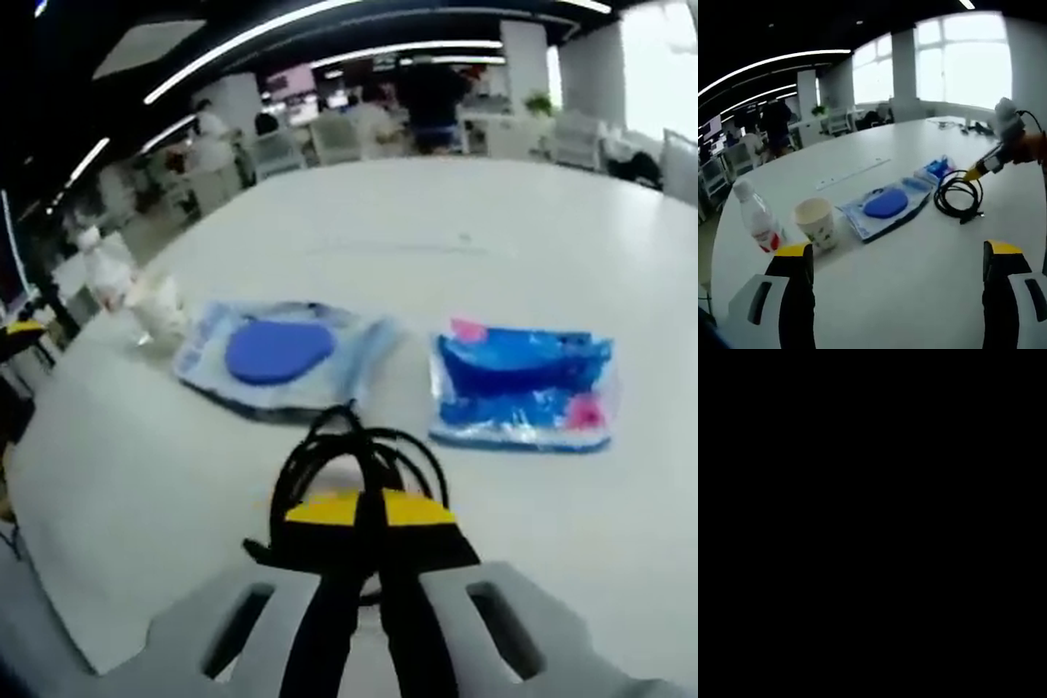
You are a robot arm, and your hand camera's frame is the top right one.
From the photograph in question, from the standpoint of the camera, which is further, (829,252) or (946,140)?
(946,140)

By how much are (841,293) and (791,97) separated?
6218mm

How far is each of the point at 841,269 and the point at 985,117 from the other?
8.139 feet

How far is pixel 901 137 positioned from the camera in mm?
857

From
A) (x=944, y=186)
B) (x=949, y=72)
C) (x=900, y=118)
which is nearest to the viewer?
(x=944, y=186)

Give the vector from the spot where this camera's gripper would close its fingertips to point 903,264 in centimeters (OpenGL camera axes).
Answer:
(3.2, -9.1, -9.5)

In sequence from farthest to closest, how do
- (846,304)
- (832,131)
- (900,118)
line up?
(832,131) → (900,118) → (846,304)

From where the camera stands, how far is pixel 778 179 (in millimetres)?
574

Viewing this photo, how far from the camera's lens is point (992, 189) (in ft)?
1.11

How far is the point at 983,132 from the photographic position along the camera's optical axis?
895mm

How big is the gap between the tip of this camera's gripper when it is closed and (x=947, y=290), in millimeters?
149

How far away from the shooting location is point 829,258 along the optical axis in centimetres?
24.2

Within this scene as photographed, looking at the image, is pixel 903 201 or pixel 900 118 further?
pixel 900 118

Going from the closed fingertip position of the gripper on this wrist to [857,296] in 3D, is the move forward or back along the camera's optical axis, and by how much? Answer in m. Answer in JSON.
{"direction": "forward", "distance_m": 0.054}

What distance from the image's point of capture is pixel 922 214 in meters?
0.31

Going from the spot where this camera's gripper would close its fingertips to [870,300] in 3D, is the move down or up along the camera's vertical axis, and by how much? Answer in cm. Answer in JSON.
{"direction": "down", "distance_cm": 12.5}

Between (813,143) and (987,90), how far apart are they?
3216 mm

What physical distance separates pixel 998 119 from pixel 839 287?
15.68 inches

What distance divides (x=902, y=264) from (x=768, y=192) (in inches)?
20.47

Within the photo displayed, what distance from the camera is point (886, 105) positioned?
2739 millimetres

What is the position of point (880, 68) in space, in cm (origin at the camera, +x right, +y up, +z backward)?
(11.0, 250.9, -305.1)

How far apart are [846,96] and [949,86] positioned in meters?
3.39

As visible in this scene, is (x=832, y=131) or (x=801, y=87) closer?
(x=832, y=131)

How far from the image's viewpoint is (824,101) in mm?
5231

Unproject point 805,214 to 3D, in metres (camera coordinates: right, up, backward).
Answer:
(-0.124, -0.072, -0.260)

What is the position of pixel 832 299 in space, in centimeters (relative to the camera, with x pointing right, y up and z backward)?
(-6.8, -18.5, -17.2)

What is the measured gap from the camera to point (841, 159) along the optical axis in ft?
2.15
